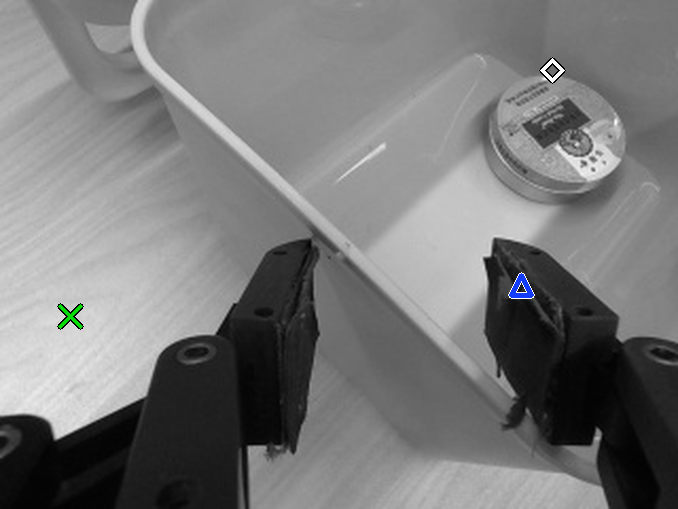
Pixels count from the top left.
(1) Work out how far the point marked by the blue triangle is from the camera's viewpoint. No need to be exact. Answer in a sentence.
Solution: The camera sees the point marked by the blue triangle at a depth of 9 cm.
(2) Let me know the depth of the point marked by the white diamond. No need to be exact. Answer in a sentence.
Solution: The distance between the camera and the point marked by the white diamond comes out to 26 cm.
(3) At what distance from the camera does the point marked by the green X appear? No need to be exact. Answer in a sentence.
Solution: The range from the camera to the point marked by the green X is 21 cm.
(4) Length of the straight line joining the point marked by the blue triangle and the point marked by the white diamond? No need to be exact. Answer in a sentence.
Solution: Going straight from the point marked by the blue triangle to the point marked by the white diamond covers 22 cm.
